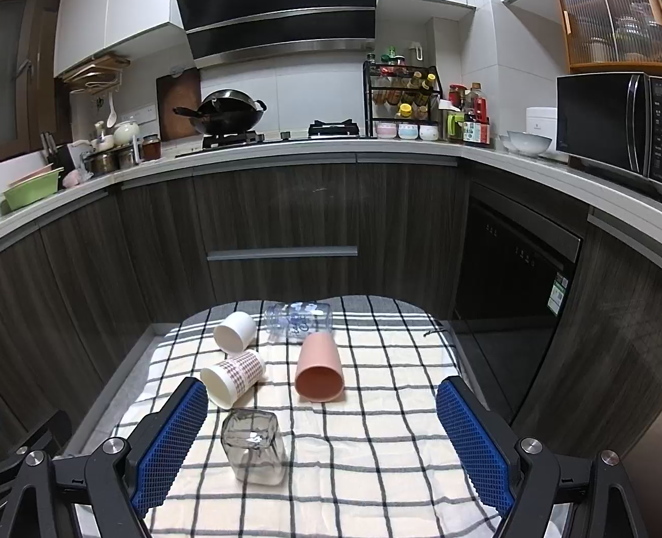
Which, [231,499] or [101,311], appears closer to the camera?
[231,499]

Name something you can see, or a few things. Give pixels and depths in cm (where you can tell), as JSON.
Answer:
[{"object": "square clear glass", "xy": [254, 445]}, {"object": "clear printed glass", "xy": [298, 320]}, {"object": "pink cup", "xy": [319, 365], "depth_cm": 43.3}, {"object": "checked cloth", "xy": [368, 479], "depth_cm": 32.7}, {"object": "patterned paper cup", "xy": [232, 377], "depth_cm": 42.8}, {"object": "white cup", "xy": [235, 332], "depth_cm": 53.7}]

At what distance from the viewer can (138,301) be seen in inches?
49.03

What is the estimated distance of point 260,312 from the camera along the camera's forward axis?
699mm

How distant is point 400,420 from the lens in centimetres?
41.3

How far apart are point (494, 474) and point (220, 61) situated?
1772 mm

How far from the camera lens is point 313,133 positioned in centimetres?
118.9

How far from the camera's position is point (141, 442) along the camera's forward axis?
6.6cm

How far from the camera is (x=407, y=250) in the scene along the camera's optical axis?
45.93 inches

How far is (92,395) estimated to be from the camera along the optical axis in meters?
0.857

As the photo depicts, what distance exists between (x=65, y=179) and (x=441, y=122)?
1.800 m

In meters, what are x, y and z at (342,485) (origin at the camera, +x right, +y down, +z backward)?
(0.016, 0.264, -0.320)

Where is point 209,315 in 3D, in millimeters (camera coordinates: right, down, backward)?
(-284, 106, -689)

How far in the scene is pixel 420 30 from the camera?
3.983 feet

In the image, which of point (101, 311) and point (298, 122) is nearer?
point (101, 311)

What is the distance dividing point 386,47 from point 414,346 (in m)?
1.445

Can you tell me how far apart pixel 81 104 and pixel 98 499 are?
217.3 cm

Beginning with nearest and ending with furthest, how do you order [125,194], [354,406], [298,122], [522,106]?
1. [354,406]
2. [522,106]
3. [125,194]
4. [298,122]
